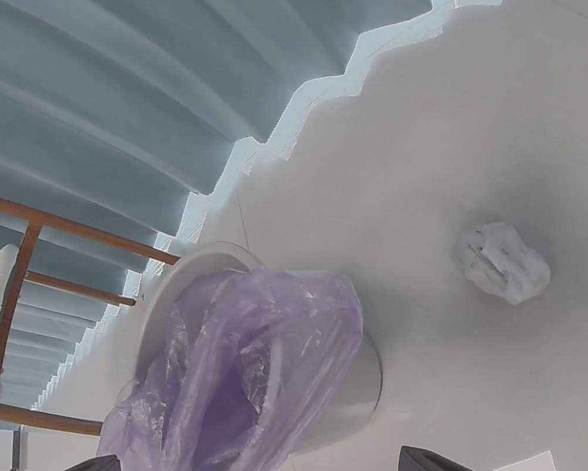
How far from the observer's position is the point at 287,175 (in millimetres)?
647

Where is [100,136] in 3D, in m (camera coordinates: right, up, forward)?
(-0.388, 0.224, 0.562)

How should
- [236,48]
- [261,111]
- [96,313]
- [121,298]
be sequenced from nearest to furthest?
[236,48] → [261,111] → [121,298] → [96,313]

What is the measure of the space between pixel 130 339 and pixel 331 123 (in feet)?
2.736

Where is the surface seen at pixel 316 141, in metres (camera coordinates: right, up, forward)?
(0.047, 0.194, 0.636)

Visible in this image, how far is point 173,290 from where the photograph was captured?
31.7 centimetres

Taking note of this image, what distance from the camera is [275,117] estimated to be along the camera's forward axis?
0.686m

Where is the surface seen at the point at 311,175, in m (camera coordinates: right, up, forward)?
(0.035, 0.117, 0.600)

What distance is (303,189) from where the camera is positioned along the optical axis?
59.8 cm

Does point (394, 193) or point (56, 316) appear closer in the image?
point (394, 193)

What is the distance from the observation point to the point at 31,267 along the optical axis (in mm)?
716

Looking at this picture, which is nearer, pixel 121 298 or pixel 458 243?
pixel 458 243

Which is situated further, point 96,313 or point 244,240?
point 96,313

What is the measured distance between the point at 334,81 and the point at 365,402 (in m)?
0.651

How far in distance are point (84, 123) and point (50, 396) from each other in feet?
5.799

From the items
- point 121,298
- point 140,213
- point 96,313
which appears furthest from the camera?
point 96,313

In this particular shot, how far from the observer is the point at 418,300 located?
371 millimetres

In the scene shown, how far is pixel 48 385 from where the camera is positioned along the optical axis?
4.382ft

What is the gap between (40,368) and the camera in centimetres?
118.9

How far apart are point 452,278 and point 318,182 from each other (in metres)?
0.304

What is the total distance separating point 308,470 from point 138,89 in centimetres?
77.3

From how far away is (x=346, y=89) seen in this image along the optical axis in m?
0.647
